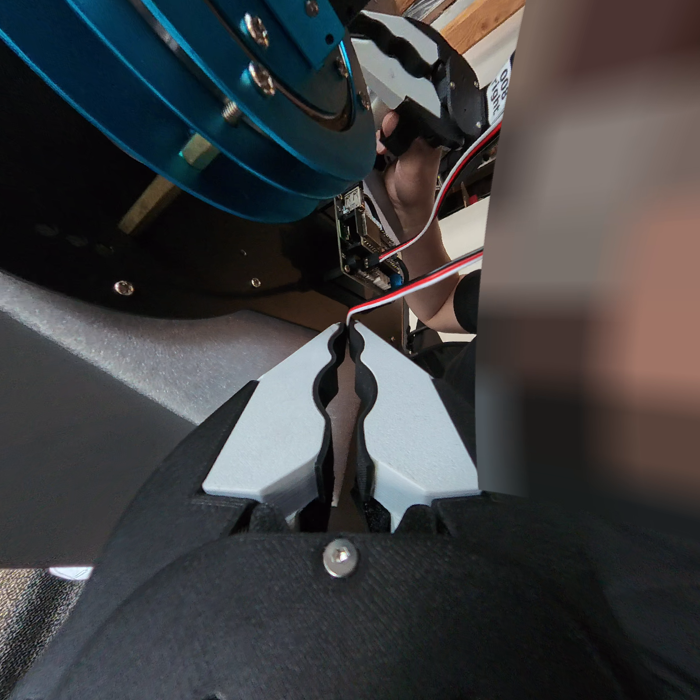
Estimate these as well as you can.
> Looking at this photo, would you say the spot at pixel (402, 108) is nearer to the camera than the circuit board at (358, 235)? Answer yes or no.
no
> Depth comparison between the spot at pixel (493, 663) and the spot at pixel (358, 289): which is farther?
the spot at pixel (358, 289)
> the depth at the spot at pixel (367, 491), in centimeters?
7.8 cm
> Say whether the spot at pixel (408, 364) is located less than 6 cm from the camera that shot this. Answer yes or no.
no
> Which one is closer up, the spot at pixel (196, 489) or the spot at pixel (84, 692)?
the spot at pixel (84, 692)
